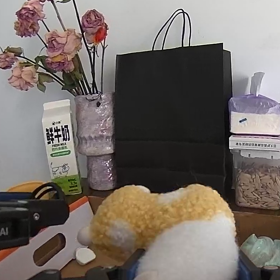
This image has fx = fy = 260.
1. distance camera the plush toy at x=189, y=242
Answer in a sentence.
In camera coordinates, the plush toy at x=189, y=242 has a depth of 11.5 centimetres.
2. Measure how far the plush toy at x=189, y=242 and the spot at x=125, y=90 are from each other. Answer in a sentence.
The spot at x=125, y=90 lies at a distance from the plush toy at x=189, y=242 of about 50.0 centimetres.
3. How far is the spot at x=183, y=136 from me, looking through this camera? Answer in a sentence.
The distance between the camera and the spot at x=183, y=136 comes out to 53.1 centimetres.
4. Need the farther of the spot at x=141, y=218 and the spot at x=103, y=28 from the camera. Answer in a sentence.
From the camera's viewpoint, the farther of the spot at x=141, y=218 and the spot at x=103, y=28 is the spot at x=103, y=28.
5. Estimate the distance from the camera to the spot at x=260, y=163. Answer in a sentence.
The estimated depth of the spot at x=260, y=163 from the camera is 46.0 centimetres.
